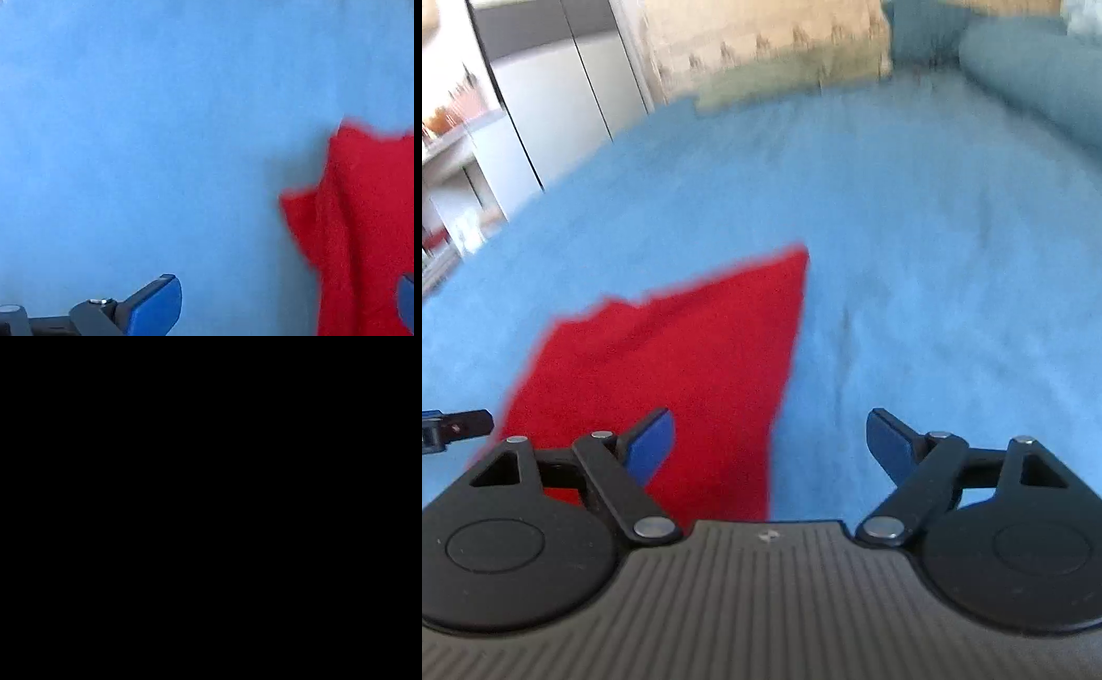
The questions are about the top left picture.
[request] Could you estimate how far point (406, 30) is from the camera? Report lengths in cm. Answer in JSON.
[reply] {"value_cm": 46.0}
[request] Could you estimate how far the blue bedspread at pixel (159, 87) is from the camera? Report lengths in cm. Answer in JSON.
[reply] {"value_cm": 37.9}
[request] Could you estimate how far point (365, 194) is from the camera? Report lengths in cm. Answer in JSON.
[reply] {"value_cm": 25.6}
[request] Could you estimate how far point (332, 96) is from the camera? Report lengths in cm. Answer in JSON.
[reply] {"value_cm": 35.3}
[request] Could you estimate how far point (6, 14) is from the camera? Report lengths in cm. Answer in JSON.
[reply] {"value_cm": 53.7}
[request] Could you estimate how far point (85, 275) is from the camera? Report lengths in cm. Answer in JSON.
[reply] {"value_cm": 24.0}
